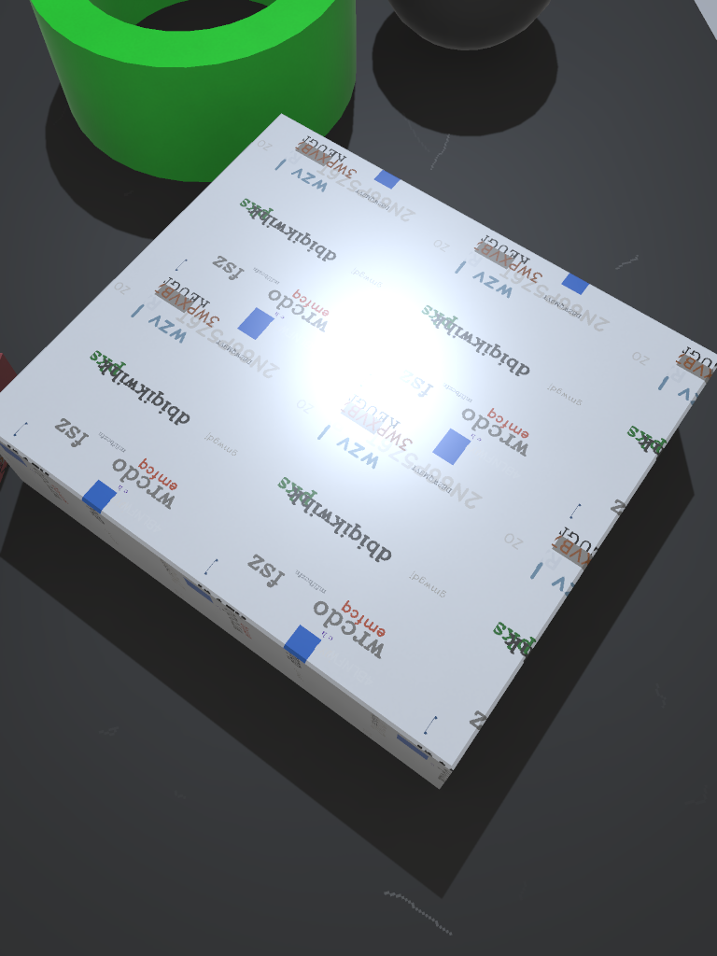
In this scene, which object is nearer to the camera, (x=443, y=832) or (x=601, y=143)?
(x=443, y=832)

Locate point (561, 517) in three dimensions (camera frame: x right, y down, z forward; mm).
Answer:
(49, 10, 222)

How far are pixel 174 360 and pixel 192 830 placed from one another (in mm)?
119

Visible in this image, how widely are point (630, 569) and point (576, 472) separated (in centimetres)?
4.6

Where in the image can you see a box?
(354, 433)

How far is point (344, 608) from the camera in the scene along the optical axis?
0.213 meters

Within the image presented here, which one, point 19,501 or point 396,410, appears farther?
point 19,501

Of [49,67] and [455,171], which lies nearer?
[455,171]

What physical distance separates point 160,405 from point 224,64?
0.111 meters

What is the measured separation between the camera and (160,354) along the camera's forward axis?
9.52 inches

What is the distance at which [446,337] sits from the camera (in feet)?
0.799

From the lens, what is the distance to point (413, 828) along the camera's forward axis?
0.230m

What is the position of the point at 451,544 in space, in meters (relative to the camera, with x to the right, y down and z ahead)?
(0.022, 0.016, 0.220)

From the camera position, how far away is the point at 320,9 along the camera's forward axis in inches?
11.07

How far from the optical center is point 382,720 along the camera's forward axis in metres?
0.204

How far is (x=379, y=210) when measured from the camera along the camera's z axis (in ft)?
0.856

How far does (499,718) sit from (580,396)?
0.086 m

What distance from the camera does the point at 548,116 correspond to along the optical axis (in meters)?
0.327
